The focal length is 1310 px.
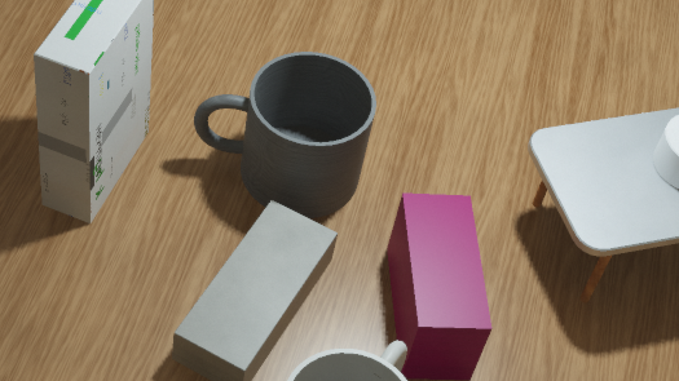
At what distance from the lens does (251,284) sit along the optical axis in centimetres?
84.9

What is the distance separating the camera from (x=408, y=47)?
1052 mm

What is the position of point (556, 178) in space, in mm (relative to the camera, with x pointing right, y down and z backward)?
(145, -8, -885)

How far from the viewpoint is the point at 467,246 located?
85.5 centimetres

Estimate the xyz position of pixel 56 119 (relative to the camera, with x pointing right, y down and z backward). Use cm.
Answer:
(-18.1, -4.5, -82.7)

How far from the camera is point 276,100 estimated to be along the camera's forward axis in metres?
0.95

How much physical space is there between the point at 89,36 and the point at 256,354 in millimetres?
224

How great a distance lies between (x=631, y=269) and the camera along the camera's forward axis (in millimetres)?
943

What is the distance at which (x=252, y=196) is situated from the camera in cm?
93.5

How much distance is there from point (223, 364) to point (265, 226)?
0.11m

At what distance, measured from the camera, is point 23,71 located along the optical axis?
3.214 feet

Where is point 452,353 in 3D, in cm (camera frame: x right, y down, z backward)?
(7.1, 10.3, -83.8)

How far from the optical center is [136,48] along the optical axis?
856 mm

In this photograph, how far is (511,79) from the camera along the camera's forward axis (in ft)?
3.43
